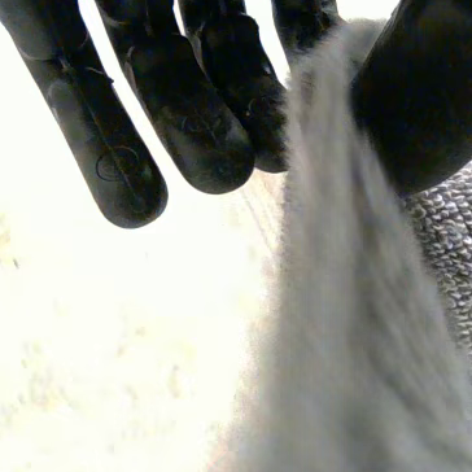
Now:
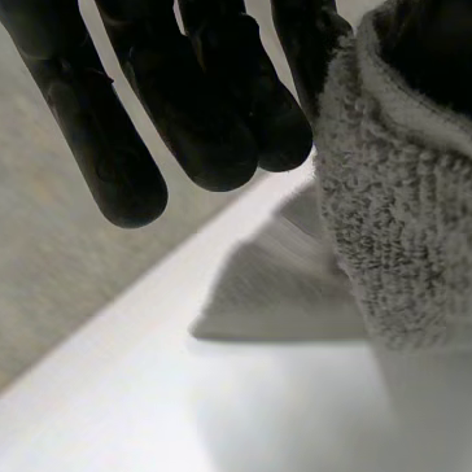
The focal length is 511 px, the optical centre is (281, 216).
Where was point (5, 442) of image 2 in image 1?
out of view
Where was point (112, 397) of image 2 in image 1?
out of view
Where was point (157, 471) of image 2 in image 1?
out of view
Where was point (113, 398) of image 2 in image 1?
out of view
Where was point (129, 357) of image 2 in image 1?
out of view
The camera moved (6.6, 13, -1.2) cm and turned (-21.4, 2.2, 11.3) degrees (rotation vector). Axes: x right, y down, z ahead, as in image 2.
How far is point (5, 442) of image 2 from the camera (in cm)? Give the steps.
Match in image 1: out of view, so can't triangulate
Depth: about 45.8 cm
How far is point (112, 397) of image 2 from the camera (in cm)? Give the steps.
Match in image 1: out of view, so can't triangulate
Depth: about 41.0 cm
